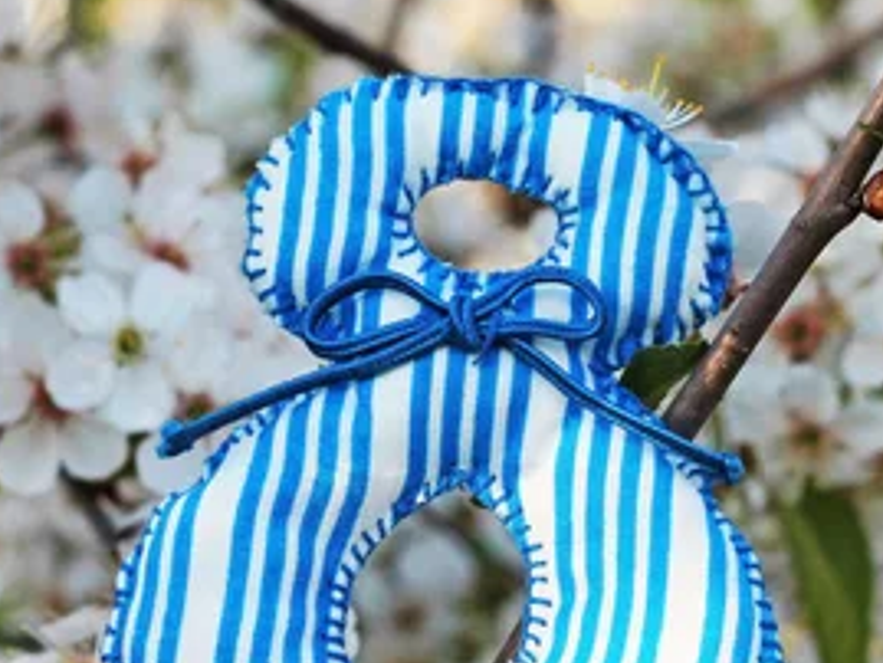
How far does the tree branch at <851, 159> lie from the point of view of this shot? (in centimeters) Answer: 33.6 centimeters
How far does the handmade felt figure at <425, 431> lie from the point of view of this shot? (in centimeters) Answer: 33.8 centimeters
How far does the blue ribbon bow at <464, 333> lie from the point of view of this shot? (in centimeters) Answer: 33.6 centimeters
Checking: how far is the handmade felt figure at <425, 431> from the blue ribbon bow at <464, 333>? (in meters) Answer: 0.012 meters
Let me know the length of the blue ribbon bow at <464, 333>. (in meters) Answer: 0.064 meters
